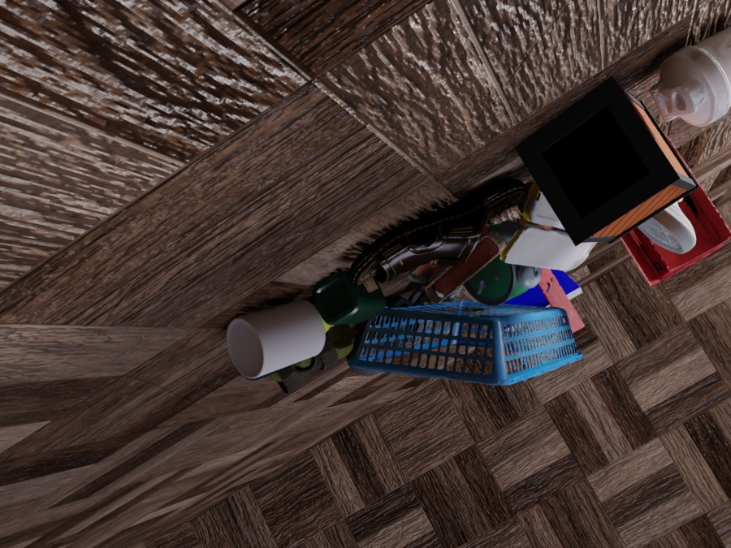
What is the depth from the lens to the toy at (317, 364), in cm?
113.1
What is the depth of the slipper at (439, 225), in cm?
96.6
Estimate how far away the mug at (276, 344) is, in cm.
96.1
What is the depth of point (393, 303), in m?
1.323
